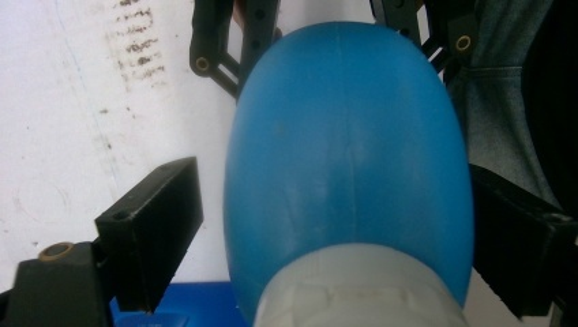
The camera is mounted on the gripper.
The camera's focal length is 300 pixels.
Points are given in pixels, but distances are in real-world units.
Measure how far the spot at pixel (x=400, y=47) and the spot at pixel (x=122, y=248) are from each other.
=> 0.084 m
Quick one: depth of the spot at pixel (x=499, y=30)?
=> 0.320 m
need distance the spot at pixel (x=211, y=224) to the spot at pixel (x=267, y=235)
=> 0.235 m
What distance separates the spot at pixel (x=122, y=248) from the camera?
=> 0.071 m
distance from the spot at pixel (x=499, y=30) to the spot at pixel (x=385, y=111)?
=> 0.355 m
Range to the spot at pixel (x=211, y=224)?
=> 0.284 m
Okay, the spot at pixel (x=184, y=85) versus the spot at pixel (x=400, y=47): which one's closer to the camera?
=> the spot at pixel (x=400, y=47)
